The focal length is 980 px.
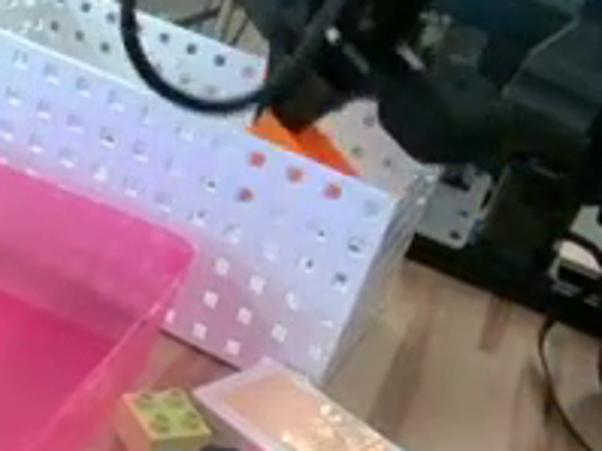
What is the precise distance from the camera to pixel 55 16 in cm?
63.8

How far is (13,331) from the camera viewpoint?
48.5cm

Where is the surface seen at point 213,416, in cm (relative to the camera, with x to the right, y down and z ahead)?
(-4.1, 8.9, 45.1)

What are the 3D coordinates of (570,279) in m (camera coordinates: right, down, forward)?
(0.184, 0.041, 0.739)

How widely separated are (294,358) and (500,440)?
13.1 cm

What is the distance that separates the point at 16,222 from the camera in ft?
1.647

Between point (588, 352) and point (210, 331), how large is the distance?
0.970ft

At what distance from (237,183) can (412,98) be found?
3.52 inches

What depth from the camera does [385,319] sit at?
0.636m

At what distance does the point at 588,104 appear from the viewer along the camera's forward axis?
647mm

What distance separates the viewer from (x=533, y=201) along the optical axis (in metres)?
0.721

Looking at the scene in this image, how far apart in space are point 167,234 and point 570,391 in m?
0.285

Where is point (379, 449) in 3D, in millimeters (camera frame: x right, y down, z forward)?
(35, 105, 467)

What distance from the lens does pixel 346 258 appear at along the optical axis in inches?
18.76

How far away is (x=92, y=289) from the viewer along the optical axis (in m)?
0.505

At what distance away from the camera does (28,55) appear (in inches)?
19.80
